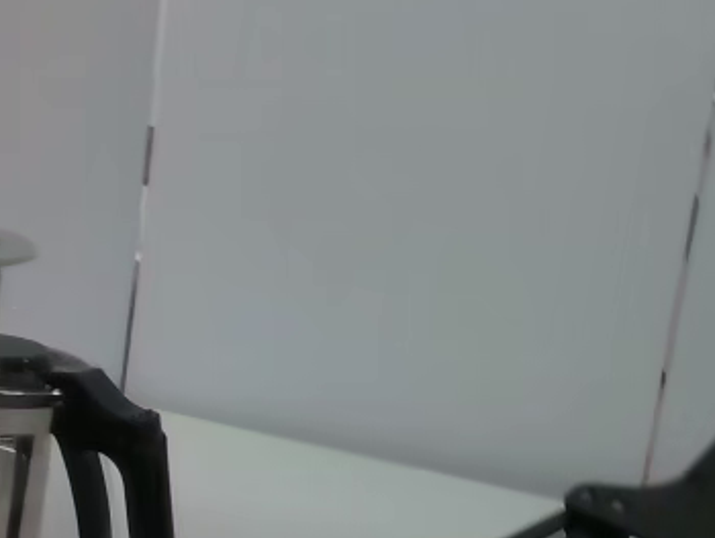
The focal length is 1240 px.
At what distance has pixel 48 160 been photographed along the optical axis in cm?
86.3

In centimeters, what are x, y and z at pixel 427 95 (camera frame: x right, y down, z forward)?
(5.0, -12.2, 88.1)

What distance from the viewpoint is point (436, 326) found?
88.9 cm

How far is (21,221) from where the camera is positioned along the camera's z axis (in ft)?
2.85

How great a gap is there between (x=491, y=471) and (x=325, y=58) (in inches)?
12.53

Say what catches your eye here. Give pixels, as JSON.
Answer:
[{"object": "pitcher", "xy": [48, 514]}]

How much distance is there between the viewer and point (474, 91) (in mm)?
873

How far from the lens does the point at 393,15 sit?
2.894ft

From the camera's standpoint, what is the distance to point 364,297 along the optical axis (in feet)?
2.96

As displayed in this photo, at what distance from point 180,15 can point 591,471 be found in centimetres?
44.0

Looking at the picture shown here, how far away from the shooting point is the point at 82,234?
89.4 cm

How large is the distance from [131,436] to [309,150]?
1.477ft

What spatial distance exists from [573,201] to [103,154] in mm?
332

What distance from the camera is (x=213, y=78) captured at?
91.4 centimetres

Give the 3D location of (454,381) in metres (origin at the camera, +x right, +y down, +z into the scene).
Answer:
(0.070, 0.081, 0.888)
